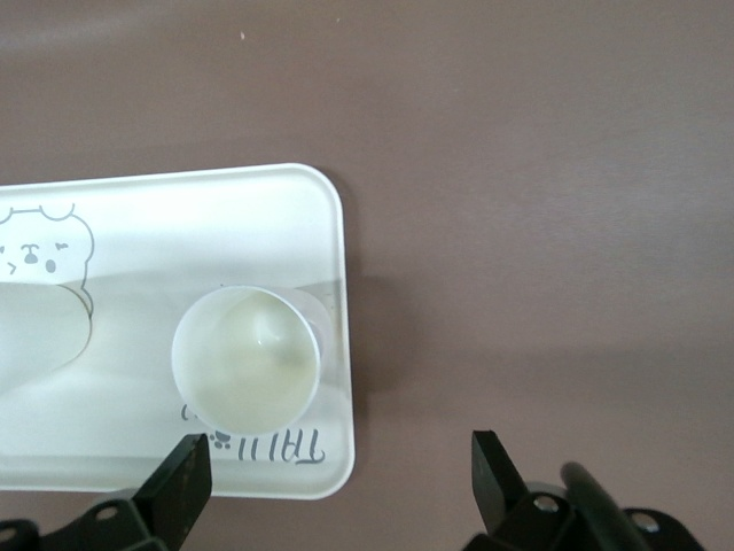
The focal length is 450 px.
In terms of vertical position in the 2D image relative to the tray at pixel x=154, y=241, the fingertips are further down.
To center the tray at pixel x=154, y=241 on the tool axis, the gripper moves 139 mm left and 67 mm up.
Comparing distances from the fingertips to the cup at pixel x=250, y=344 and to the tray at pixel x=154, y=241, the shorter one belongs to the cup.
